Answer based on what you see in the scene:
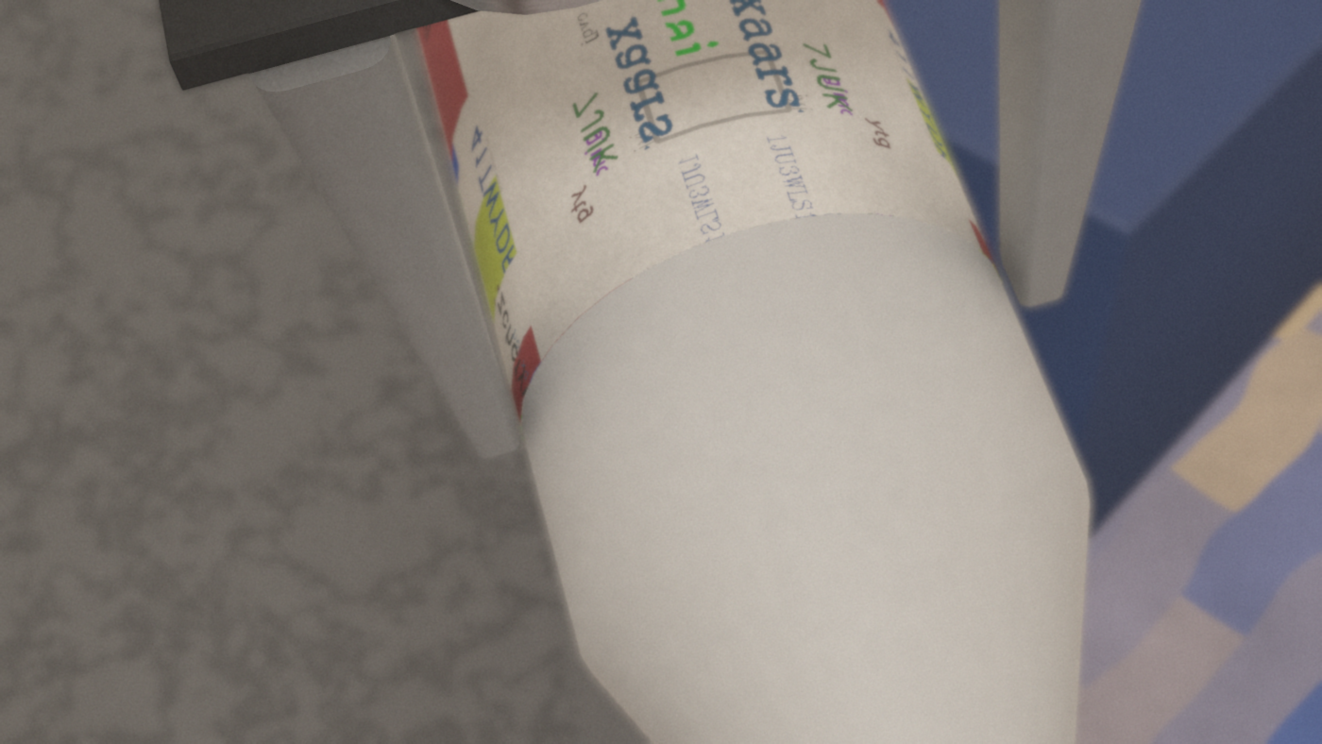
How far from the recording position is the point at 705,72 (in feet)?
1.068

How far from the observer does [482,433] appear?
1.054 feet

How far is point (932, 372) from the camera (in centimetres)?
29.9

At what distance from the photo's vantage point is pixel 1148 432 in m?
1.365

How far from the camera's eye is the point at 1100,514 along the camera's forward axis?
1369 mm

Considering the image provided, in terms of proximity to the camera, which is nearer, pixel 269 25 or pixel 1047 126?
pixel 269 25

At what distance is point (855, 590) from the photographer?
286 millimetres

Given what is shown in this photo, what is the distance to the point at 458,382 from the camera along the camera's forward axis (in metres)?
0.308

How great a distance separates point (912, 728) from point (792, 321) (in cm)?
5.6

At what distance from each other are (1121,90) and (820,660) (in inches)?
38.24

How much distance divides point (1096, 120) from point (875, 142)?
40mm

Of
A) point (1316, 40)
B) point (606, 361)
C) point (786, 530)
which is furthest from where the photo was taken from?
point (1316, 40)

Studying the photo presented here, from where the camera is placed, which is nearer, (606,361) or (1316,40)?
(606,361)

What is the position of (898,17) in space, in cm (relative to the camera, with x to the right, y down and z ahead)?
(13.2, -19.7, 125.0)

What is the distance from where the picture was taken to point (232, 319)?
1996mm

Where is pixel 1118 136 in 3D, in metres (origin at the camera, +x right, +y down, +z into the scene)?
(0.240, -0.124, 1.186)

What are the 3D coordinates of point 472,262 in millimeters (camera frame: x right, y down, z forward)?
(-171, -99, 2049)

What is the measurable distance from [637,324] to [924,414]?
0.138ft

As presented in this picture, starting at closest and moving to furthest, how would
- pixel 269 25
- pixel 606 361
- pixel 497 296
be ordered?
1. pixel 269 25
2. pixel 606 361
3. pixel 497 296

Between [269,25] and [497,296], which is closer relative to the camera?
[269,25]

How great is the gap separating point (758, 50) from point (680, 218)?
3.2 centimetres

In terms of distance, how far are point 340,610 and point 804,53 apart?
1.496m

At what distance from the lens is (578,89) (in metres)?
0.331
